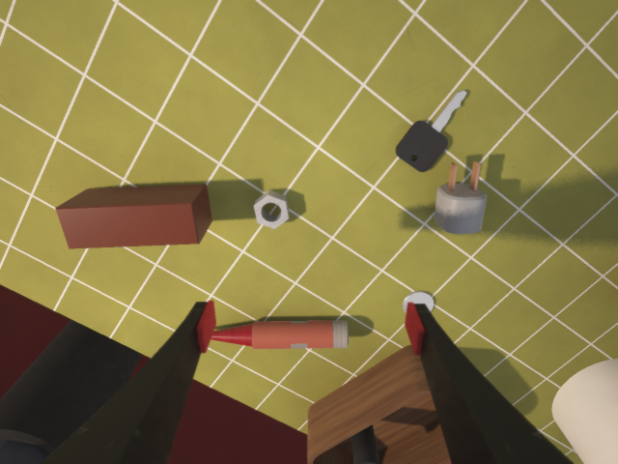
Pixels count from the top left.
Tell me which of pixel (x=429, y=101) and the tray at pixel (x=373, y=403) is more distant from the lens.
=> the tray at pixel (x=373, y=403)
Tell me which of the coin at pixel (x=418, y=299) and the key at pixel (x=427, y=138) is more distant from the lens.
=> the coin
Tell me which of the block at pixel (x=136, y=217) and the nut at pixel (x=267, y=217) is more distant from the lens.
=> the nut
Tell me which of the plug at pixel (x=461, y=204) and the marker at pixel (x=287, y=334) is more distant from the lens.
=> the marker
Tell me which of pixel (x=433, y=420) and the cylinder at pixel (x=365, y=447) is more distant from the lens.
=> pixel (x=433, y=420)
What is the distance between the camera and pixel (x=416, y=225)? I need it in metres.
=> 0.245 m
